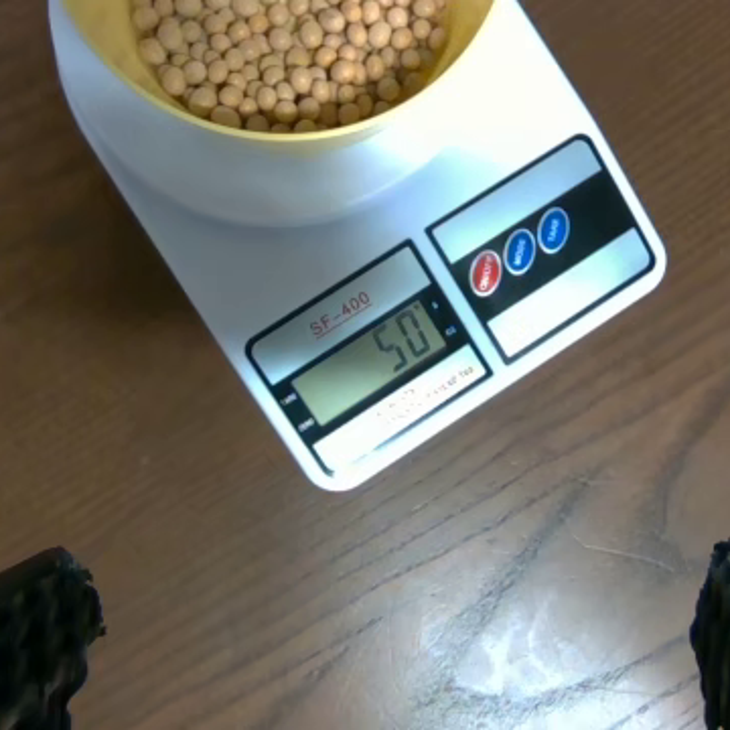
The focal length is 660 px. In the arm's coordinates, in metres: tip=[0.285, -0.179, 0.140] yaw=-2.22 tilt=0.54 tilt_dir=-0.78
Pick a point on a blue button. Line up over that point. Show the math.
Blue button: pixel (554, 224)
Where the gripper would land: (366, 488)
Gap right in the image ~ 0.063 m
Gap up in the image ~ 0.094 m
Image right, in the arm's axes = (cos(yaw), sin(yaw)) = (cos(-2.22), sin(-2.22)) = (-0.605, -0.797)
Image up, in the arm's axes = (-sin(yaw), cos(yaw)) = (0.797, -0.605)
Move = gap right * image right + gap up * image up = 0.063 * (-0.605, -0.797) + 0.094 * (0.797, -0.605) = (0.037, -0.107) m
New position = tip + move = (0.285, -0.179) + (0.037, -0.107) = (0.322, -0.286) m
Length of the move = sqrt(0.037**2 + (-0.107)**2) = 0.113 m
Lined up before moving (within 0.02 m)? 0.113 >= 0.02, so no
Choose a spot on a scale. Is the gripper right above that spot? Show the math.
Scale: pixel (384, 311)
Where the gripper would land: (366, 488)
Gap right in the image ~ 0.004 m
Gap up in the image ~ 0.062 m
Image right, in the arm's axes = (cos(yaw), sin(yaw)) = (cos(-2.22), sin(-2.22)) = (-0.605, -0.797)
Image up, in the arm's axes = (-sin(yaw), cos(yaw)) = (0.797, -0.605)
Move = gap right * image right + gap up * image up = 0.004 * (-0.605, -0.797) + 0.062 * (0.797, -0.605) = (0.047, -0.041) m
New position = tip + move = (0.285, -0.179) + (0.047, -0.041) = (0.332, -0.220) m
Length of the move = sqrt(0.047**2 + (-0.041)**2) = 0.062 m
Lined up (within 0.02 m)? 0.062 >= 0.02, so no
